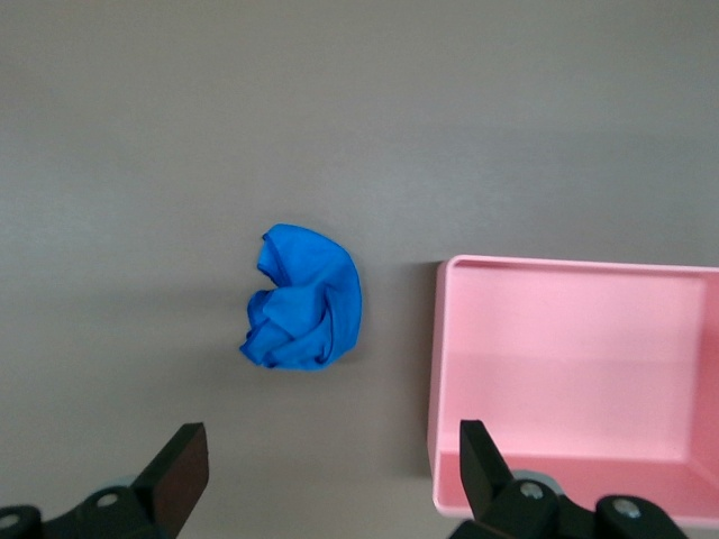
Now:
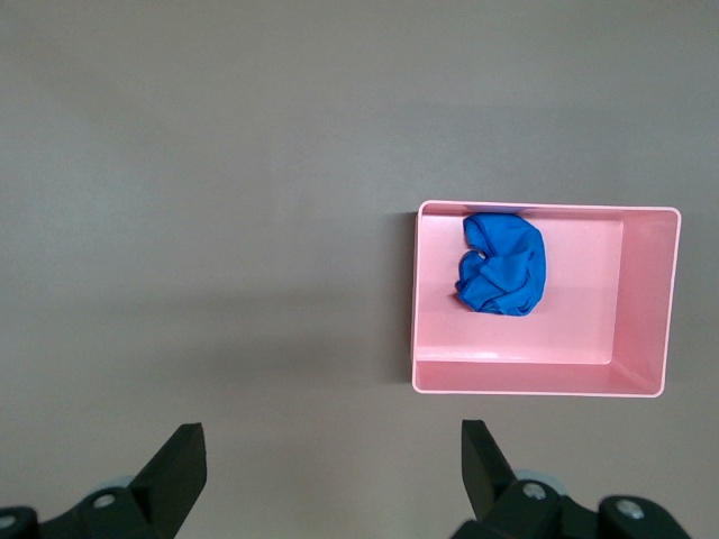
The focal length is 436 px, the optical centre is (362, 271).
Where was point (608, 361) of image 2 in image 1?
[684, 459]
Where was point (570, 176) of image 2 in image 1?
[634, 221]
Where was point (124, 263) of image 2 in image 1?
[66, 317]
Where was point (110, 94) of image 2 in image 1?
[56, 106]
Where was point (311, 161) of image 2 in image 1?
[307, 194]
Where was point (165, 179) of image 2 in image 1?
[122, 212]
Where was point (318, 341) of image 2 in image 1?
[309, 422]
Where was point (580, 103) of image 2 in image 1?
[649, 130]
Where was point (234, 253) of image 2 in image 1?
[205, 308]
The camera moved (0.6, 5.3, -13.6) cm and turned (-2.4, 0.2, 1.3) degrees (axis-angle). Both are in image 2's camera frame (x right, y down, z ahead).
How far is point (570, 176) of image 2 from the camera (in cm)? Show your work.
Same point in image 1: (634, 221)
Lens distortion: small
Without the rotation = (634, 221) rotated by (2.4, -0.2, -1.3) degrees = (632, 196)
Shift in x = 632 - 570 = 62 px
Pixels from centre = 632 - 362 = 270 px
Depth = (focal length * move right - pixels from centre * move ahead) / shift = (436 * 0.6 - 270 * (-13.6)) / 62 = (261.6 - (-3672)) / 62 = 3933.6 / 62 = 63.4 cm
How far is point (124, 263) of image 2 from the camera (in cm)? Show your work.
Same point in image 1: (66, 317)
Lens distortion: small
Without the rotation = (66, 317) rotated by (2.4, -0.2, -1.3) degrees = (66, 305)
Shift in x = 66 - 124 = -58 px
Pixels from centre = 66 - 362 = -296 px
Depth = (focal length * move right - pixels from centre * move ahead) / shift = (436 * 0.6 - (-296) * (-13.6)) / (-58) = (261.6 - 4025.6) / (-58) = -3764 / (-58) = 64.9 cm
